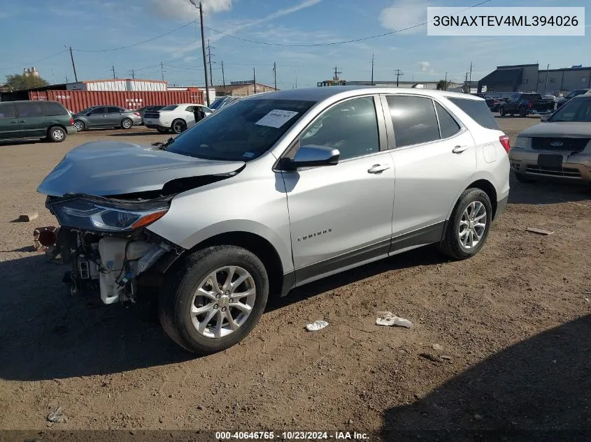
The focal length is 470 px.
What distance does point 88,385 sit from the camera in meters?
2.97

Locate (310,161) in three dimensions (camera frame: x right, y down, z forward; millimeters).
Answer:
(109, -422, 3312)

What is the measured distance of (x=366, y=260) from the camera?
13.4 feet

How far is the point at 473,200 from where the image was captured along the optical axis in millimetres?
4855

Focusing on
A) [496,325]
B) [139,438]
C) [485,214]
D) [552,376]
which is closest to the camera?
[139,438]

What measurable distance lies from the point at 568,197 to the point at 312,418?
7.14 m

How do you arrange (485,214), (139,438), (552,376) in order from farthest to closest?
1. (485,214)
2. (552,376)
3. (139,438)

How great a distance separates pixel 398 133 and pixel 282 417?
2.66 meters

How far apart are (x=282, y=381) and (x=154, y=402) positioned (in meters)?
0.79

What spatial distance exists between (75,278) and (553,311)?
147 inches

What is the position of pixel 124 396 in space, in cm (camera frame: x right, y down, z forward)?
(-105, 108, 286)

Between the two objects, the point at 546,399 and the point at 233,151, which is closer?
the point at 546,399

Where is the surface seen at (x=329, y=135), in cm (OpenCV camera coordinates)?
(28, -70, 377)

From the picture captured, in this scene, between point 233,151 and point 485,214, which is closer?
point 233,151

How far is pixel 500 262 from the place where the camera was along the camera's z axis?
5000 mm

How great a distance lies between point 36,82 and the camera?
79.7 meters

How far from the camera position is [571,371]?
3.02 meters

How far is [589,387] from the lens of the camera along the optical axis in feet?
9.29

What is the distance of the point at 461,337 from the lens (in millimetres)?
3479

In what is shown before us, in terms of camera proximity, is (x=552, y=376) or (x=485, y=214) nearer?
(x=552, y=376)

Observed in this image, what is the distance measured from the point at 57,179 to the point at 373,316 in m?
2.63

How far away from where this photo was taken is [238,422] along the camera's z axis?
8.61 ft

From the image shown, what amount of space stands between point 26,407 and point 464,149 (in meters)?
4.26
